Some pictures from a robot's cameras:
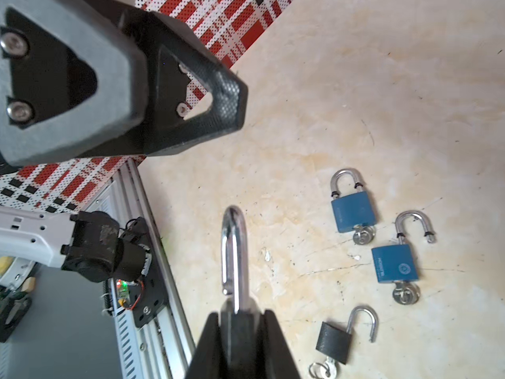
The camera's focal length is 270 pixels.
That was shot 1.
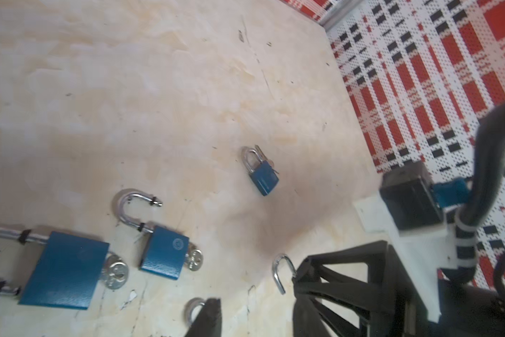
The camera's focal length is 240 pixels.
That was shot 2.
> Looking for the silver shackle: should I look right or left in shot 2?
left
